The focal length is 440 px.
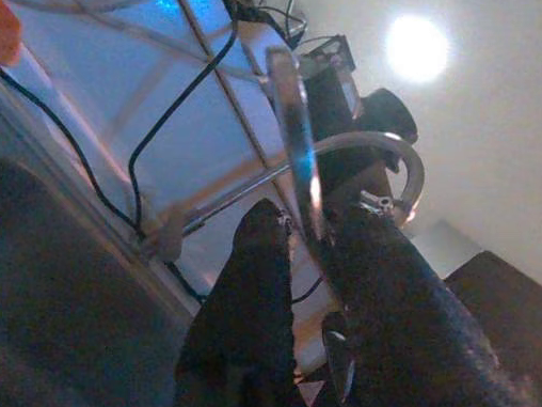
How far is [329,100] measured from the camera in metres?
0.63

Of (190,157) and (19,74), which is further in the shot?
(190,157)

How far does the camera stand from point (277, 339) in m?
0.06

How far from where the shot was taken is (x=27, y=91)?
0.42m

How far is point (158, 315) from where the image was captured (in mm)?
524

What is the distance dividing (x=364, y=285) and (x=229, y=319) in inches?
0.85

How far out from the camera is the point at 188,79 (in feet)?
1.57

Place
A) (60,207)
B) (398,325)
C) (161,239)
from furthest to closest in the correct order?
(161,239) → (60,207) → (398,325)

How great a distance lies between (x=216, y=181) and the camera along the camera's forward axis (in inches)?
22.17

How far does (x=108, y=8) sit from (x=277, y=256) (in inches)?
16.54

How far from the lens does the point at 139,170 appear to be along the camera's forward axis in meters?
0.52

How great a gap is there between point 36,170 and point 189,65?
18.9 centimetres

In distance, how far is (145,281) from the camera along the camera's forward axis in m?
0.51

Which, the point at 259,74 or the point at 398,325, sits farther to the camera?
the point at 259,74

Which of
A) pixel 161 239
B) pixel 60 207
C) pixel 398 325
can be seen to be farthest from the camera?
pixel 161 239

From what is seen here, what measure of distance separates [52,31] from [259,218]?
413 millimetres

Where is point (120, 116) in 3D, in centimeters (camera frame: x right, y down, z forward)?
(-16.5, -9.5, 48.0)

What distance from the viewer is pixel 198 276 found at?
0.65 meters

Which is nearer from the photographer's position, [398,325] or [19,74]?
[398,325]

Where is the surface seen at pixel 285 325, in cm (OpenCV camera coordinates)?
(0.2, 1.8, 6.6)

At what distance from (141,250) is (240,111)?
200 millimetres

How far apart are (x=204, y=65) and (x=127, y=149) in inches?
5.13

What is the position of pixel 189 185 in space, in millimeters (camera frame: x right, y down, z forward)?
(-103, -23, 555)
